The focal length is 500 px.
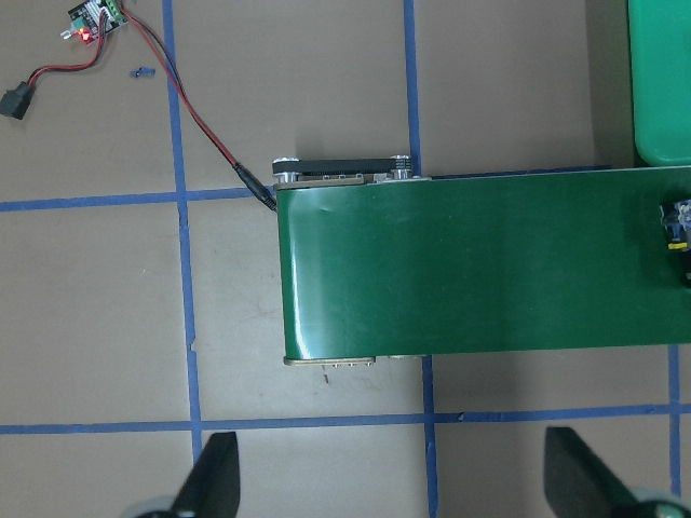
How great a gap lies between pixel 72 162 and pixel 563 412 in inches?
21.96

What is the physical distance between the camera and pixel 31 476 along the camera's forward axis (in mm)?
536

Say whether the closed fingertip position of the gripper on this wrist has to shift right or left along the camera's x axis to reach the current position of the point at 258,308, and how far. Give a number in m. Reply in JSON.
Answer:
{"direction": "left", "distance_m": 0.104}

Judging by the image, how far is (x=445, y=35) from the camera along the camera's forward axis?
488 millimetres

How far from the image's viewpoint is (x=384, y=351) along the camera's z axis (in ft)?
1.412

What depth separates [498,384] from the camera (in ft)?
1.636

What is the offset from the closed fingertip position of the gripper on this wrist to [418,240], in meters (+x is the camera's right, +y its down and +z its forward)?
(0.047, -0.075, 0.266)

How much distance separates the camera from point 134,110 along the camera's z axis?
509 millimetres

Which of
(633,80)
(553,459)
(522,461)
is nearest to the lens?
(553,459)

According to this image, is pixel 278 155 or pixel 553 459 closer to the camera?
pixel 553 459

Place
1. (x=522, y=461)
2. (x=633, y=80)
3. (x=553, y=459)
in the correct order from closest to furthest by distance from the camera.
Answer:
(x=553, y=459)
(x=633, y=80)
(x=522, y=461)

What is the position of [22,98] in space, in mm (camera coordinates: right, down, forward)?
(-331, -165, 505)

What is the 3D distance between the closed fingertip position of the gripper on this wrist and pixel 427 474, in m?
0.389

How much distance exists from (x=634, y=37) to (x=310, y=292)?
372 millimetres

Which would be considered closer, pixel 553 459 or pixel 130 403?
pixel 553 459

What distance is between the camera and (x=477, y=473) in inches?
19.89

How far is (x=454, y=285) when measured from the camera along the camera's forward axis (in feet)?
1.398

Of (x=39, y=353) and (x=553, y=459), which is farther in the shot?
(x=39, y=353)

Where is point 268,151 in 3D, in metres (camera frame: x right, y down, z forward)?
(-0.080, -0.110, 0.503)

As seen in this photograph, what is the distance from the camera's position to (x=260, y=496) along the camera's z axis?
521 mm

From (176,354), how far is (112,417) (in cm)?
9.8

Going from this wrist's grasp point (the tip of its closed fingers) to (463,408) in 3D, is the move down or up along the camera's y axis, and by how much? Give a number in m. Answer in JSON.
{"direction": "down", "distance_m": 0.090}

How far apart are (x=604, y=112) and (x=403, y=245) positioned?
0.243m

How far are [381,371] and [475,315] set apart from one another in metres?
0.127

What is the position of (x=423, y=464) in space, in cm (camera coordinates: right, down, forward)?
(7.6, 20.7, 50.8)

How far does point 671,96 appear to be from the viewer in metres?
0.473

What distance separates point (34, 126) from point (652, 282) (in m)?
0.608
